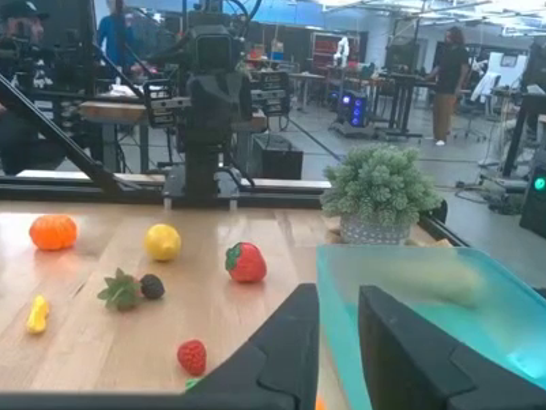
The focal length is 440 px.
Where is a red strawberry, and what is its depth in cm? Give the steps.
Pixel: (244, 263)
Edges: (226, 262), (264, 262)
Size in pixels = 264 − 226 = 38 px
Actual size ≈ 4.3 cm
Depth = focal length × actual size / size in pixels = 440 × 4.3 / 38 = 49.8 cm
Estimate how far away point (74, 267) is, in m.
0.505
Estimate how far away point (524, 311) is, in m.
0.428
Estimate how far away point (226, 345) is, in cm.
39.7
